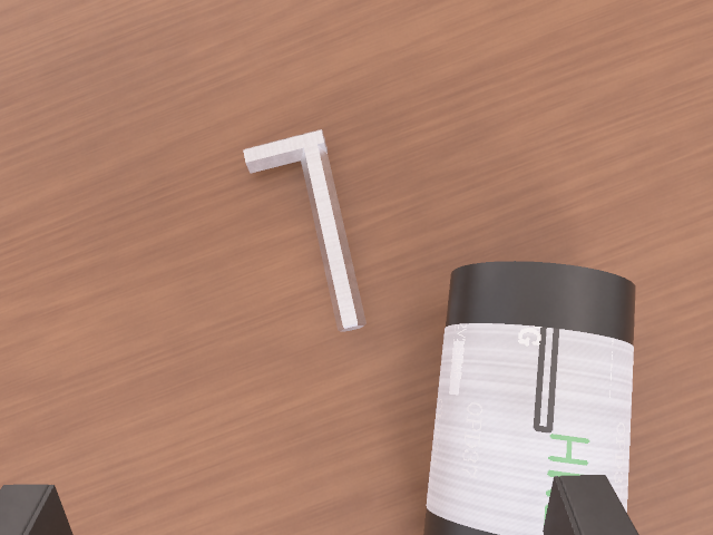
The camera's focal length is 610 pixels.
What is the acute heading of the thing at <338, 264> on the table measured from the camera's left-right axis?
77 deg.
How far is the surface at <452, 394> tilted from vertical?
30 deg.
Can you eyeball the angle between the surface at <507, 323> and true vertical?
64 deg.
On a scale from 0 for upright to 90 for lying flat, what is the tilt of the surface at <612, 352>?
52 deg.
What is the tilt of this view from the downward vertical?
14 deg.
